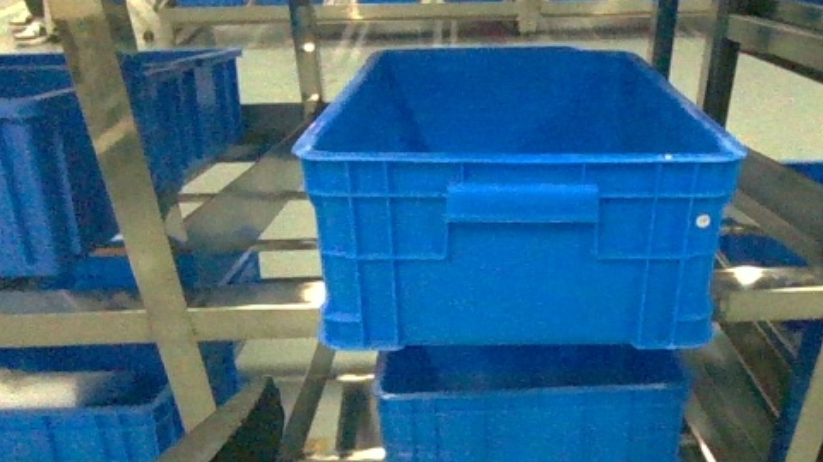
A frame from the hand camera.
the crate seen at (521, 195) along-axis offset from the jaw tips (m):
0.34
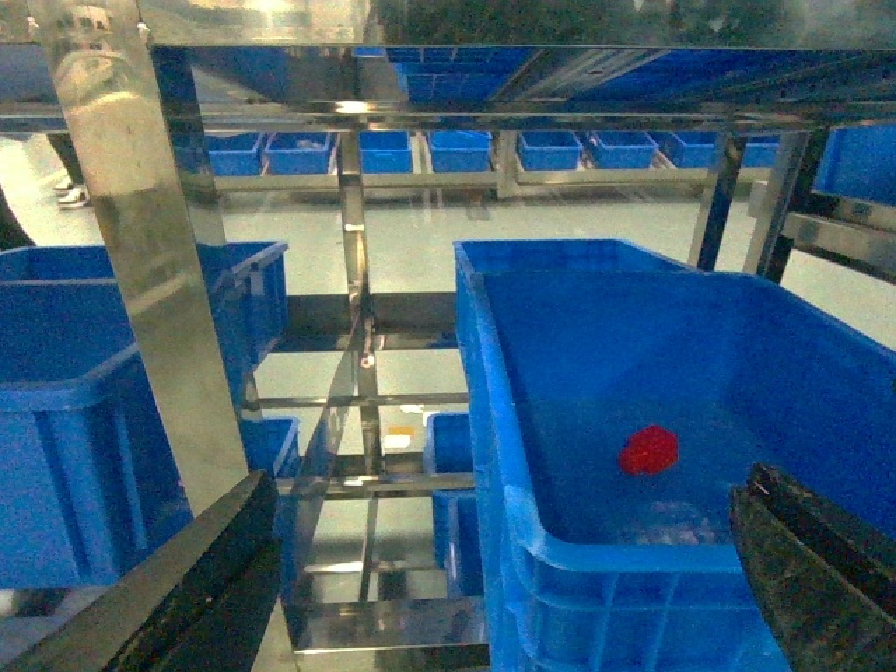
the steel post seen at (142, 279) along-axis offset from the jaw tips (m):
0.15
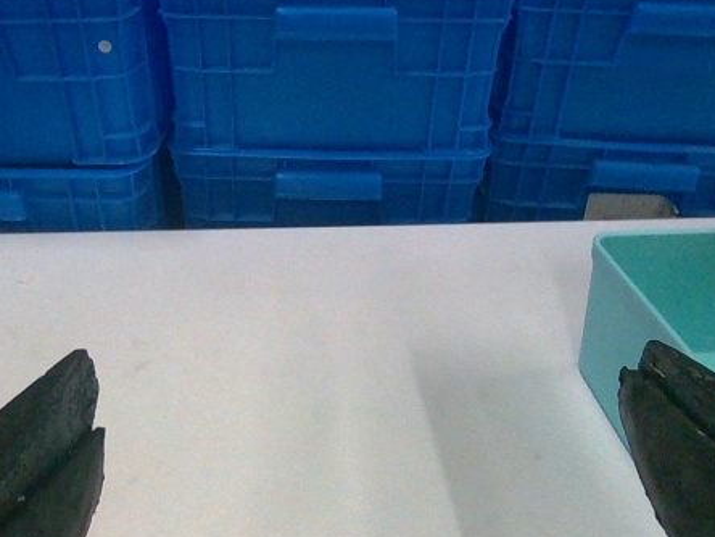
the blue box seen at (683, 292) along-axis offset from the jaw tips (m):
0.26
